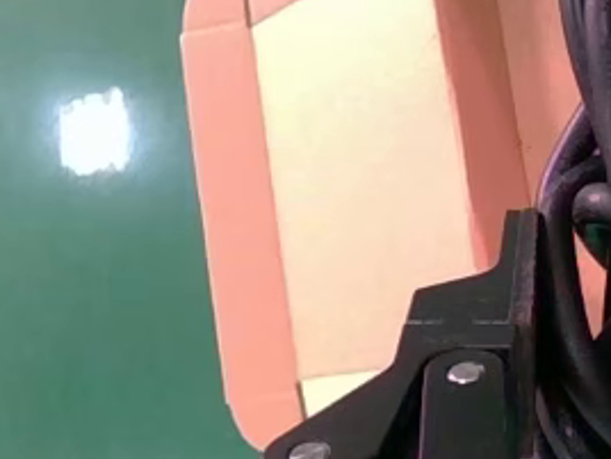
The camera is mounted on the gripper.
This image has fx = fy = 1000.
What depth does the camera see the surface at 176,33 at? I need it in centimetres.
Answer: roughly 69.2 cm
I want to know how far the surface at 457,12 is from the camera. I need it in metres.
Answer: roughly 0.521 m
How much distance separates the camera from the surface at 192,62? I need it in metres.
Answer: roughly 0.668 m
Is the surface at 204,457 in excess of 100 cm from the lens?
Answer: no
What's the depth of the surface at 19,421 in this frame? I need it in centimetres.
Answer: roughly 77.1 cm
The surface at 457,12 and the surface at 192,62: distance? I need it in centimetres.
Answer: roughly 20.7 cm
